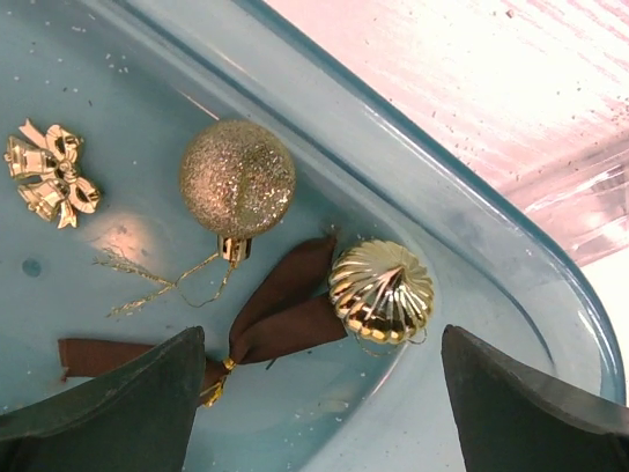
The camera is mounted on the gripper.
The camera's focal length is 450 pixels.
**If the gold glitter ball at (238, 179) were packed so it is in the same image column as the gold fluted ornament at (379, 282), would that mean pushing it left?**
no

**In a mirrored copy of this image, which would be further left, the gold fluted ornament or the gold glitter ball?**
the gold fluted ornament

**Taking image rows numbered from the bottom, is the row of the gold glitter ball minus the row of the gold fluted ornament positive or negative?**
positive

